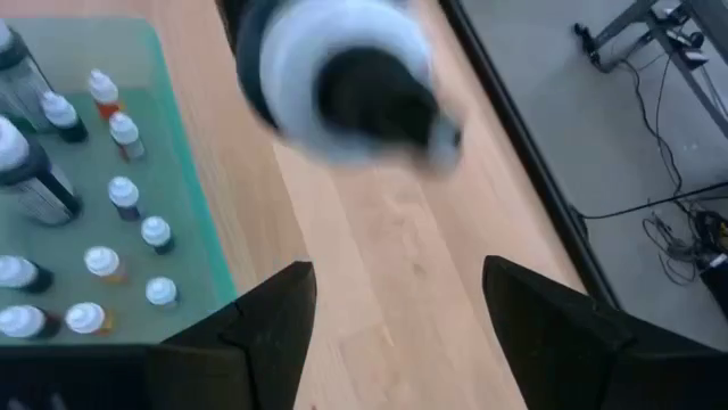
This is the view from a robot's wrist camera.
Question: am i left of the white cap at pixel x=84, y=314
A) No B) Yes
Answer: A

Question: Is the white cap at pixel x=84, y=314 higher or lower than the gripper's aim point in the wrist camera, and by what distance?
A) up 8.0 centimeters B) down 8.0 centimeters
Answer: B

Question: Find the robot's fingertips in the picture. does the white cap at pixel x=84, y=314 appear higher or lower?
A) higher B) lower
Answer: B

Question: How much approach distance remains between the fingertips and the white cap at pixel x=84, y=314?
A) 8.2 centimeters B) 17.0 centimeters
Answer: A

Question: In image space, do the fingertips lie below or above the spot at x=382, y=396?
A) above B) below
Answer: A

